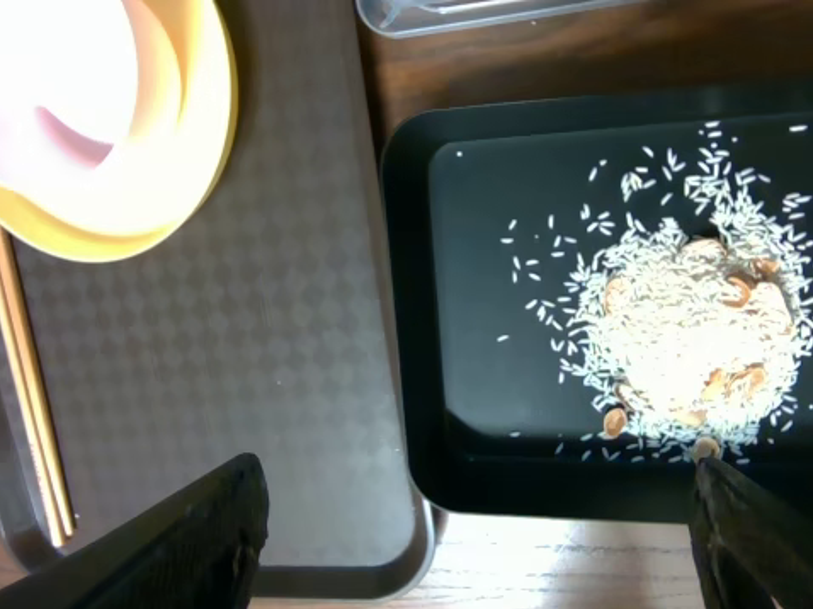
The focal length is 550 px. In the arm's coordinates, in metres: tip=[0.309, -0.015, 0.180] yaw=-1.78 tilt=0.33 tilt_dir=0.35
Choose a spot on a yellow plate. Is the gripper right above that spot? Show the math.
Yellow plate: pixel (201, 48)
Spot straight below the gripper: (540, 318)
Gap right in the image ≈ -0.175 m
Gap up in the image ≈ 0.136 m
Image right, in the arm's axes = (cos(yaw), sin(yaw)) = (cos(-1.78), sin(-1.78)) = (-0.208, -0.978)
Image up, in the arm's axes = (-sin(yaw), cos(yaw)) = (0.978, -0.208)
Move = gap right × image right + gap up × image up = -0.175 × (-0.208, -0.978) + 0.136 × (0.978, -0.208) = (0.169, 0.143) m
Goal = tip + move = (0.309, -0.015) + (0.169, 0.143) = (0.478, 0.128) m
Distance to move = √(0.169² + 0.143²) = 0.221 m
Lined up (within 0.02 m)? 0.221 ≥ 0.02, so no
